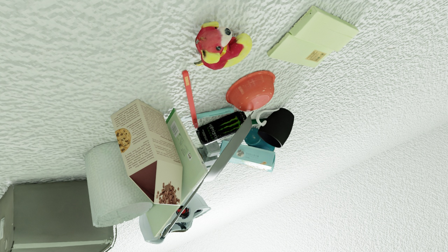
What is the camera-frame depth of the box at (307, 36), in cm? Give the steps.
Edge pixels: (267, 54), (358, 30)
Actual span across the view ≈ 20.2 cm
Apparent span = √((358 − 267)² + (54 − 30)²) = 94 px
Focal length ≈ 320 px
Distance = focal length × actual span / apparent span = 320 × 20.2 / 94 = 68.8 cm
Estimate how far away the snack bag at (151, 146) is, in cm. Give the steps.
Edge pixels: (133, 101), (167, 204)
Actual span across the view ≈ 21.8 cm
Apparent span = √((167 − 133)² + (204 − 101)²) = 108 px
Distance = focal length × actual span / apparent span = 320 × 21.8 / 108 = 64.6 cm
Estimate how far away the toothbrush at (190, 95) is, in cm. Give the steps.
Edge pixels: (184, 70), (197, 128)
Actual span across the view ≈ 13.0 cm
Apparent span = √((197 − 184)² + (128 − 70)²) = 59 px
Distance = focal length × actual span / apparent span = 320 × 13.0 / 59 = 70.5 cm
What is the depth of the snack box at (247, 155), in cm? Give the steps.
Edge pixels: (220, 149), (274, 162)
Actual span across the view ≈ 17.6 cm
Apparent span = √((274 − 220)² + (162 − 149)²) = 56 px
Distance = focal length × actual span / apparent span = 320 × 17.6 / 56 = 100.6 cm
